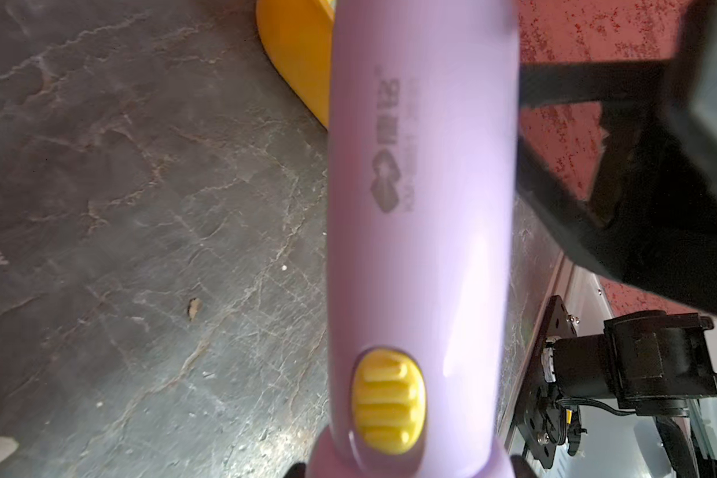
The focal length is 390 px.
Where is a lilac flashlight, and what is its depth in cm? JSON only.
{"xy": [420, 213], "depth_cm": 6.1}
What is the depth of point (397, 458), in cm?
6.4
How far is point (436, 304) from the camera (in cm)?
6.2
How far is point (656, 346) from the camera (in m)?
0.34
